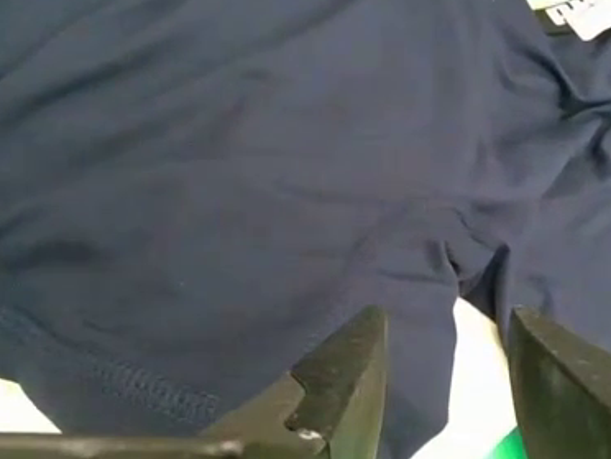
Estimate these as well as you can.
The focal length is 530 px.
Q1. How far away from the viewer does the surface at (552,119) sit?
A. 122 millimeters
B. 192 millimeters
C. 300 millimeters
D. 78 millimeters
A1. C

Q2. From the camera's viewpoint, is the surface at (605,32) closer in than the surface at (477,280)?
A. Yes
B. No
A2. B

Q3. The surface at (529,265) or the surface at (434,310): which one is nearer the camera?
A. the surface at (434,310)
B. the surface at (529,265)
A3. A

